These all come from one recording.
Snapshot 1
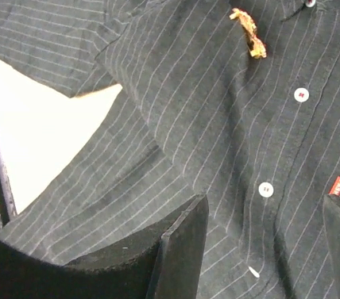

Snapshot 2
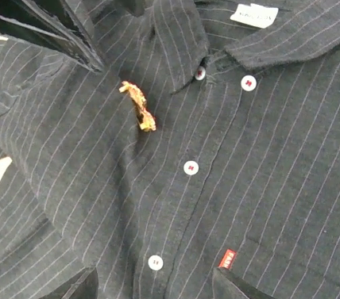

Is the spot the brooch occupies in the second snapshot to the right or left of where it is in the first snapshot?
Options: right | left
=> left
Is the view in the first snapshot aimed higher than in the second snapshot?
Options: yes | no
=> no
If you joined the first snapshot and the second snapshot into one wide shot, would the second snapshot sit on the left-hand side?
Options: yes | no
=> no
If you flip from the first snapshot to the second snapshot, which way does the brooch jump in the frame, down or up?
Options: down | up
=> down
